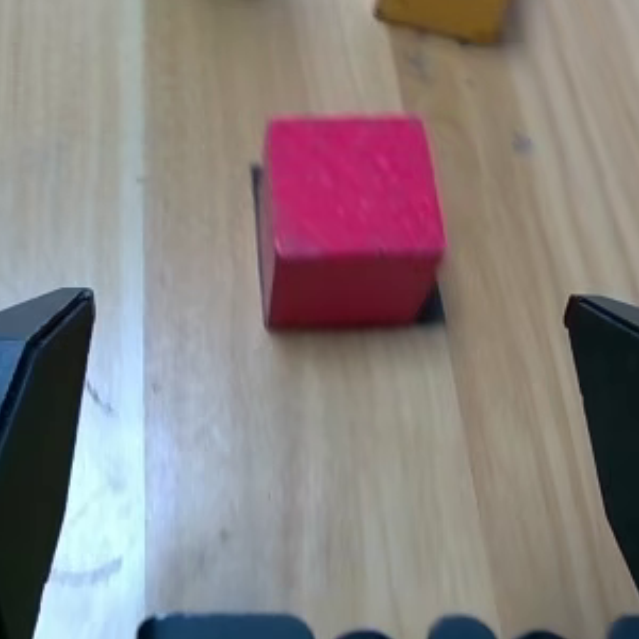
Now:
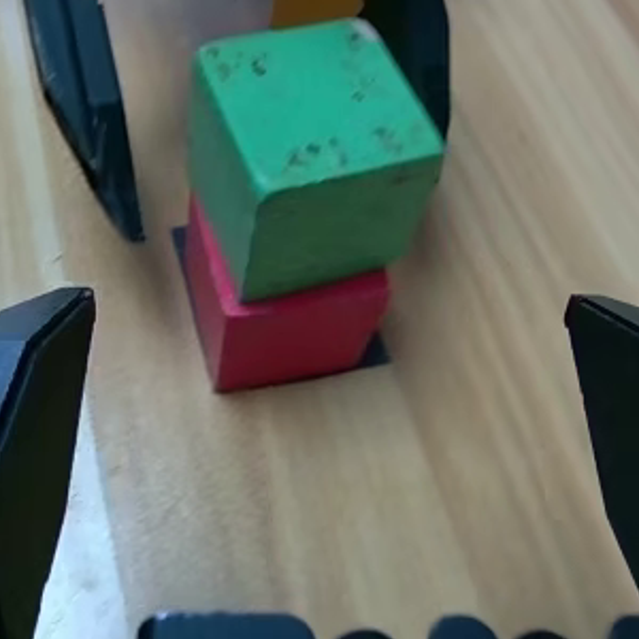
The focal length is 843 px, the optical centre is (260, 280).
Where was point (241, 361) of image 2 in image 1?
[290, 303]
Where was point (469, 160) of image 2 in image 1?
[568, 131]
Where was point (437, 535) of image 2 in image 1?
[458, 498]
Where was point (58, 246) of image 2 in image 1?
[142, 168]
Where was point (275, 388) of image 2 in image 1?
[325, 332]
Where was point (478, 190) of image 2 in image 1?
[571, 164]
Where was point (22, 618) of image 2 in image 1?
on the gripper
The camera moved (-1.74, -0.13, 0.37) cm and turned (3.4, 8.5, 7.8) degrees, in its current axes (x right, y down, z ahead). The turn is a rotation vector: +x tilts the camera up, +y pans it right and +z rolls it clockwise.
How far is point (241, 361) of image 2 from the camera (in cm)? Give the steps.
Match in image 1: (290, 303)
Lens distortion: small
Corrected for the turn = (290, 303) rotated by (-3.4, -8.5, -7.8) degrees = (171, 358)
Disparity in x = 171 - 241 = -70 px
Pixels from centre = 171 - 260 = -89 px
Depth = (focal length * move right - pixels from centre * move ahead) / disparity = (843 * (-1.74) - (-89) * 0.37) / (-70) = (-1466.82 - (-32.93)) / (-70) = -1433.89 / (-70) = 20.5 cm
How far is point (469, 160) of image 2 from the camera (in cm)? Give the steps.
Match in image 1: (568, 131)
Lens distortion: small
Corrected for the turn = (568, 131) rotated by (-3.4, -8.5, -7.8) degrees = (412, 157)
Disparity in x = 412 - 469 = -57 px
Pixels from centre = 412 - 260 = 152 px
Depth = (focal length * move right - pixels from centre * move ahead) / disparity = (843 * (-1.74) - 152 * 0.37) / (-57) = (-1466.82 - 56.24) / (-57) = -1523.06 / (-57) = 26.7 cm
